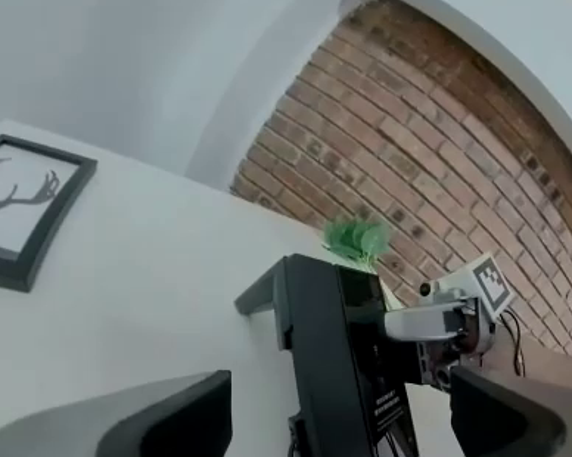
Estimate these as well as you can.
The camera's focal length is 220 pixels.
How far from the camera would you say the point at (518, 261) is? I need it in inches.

18.0 in.

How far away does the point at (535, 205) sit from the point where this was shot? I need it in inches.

16.4 in.

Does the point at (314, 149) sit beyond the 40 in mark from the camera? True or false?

False.

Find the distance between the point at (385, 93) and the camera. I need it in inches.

22.4 in.

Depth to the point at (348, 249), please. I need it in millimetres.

466 mm.

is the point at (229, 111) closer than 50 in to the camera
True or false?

True.

